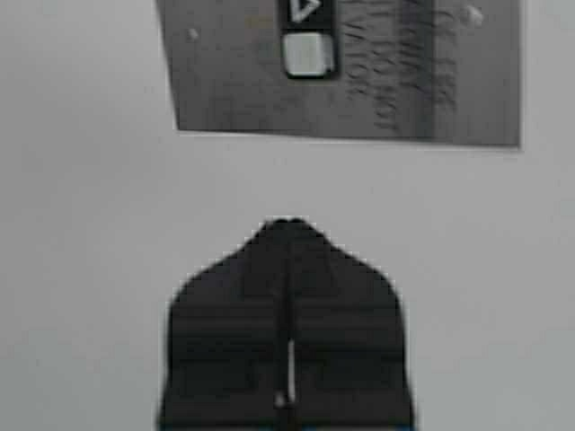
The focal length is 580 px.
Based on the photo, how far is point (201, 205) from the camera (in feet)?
1.242

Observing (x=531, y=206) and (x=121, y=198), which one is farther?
(x=121, y=198)

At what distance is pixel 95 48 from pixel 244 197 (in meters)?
0.138

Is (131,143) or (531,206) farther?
(131,143)

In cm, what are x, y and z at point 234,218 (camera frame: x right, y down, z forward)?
(-4.7, 0.9, 36.8)

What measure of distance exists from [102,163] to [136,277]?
0.280 feet

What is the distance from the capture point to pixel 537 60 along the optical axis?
253mm

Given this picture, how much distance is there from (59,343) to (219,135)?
24.2 centimetres

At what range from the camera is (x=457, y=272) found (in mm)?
312

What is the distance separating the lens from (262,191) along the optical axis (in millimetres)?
352

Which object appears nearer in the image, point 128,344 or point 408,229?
point 408,229

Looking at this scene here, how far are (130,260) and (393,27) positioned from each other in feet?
0.828

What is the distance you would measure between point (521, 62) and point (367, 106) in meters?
0.079

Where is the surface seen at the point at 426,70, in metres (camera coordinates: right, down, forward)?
(0.058, -0.066, 0.280)

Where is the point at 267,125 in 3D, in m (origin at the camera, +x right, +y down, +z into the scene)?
(-0.024, -0.047, 0.339)

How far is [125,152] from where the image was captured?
0.393m

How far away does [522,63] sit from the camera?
0.843 ft

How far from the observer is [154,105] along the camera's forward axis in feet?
1.232

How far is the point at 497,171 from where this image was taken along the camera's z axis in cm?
28.1

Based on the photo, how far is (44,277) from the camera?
1.465 feet

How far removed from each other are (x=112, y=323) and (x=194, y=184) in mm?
145
